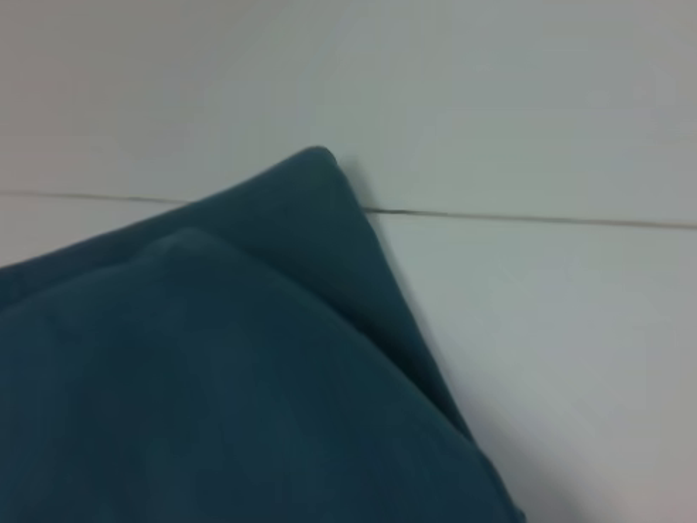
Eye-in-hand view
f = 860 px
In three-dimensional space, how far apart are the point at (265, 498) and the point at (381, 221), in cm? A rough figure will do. About 12 centimeters.
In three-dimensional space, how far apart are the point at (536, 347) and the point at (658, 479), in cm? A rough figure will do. About 6 centimeters.
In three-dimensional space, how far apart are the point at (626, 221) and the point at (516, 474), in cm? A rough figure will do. About 11 centimeters.
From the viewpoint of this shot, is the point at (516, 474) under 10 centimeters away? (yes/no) No.
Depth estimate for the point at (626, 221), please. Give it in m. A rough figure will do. I'd estimate 0.31 meters.
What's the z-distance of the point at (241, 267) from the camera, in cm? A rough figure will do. It's roughly 32 centimeters from the lens.
